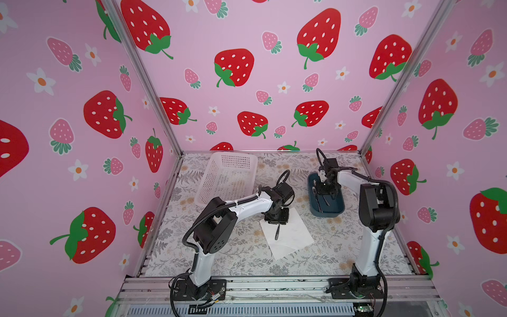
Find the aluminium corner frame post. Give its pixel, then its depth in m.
(161, 102), 1.008 m
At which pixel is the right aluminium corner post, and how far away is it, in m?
(389, 114), 1.039 m
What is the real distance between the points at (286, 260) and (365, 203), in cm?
43.5
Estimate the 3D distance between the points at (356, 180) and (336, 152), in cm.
64.6
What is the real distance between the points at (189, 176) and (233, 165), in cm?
26.2
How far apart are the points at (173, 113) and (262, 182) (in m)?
0.62
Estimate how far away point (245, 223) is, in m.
0.94
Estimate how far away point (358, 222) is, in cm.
94.0
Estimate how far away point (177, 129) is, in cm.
113.8
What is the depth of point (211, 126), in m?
1.15
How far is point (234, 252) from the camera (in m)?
0.85
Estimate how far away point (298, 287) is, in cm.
77.1
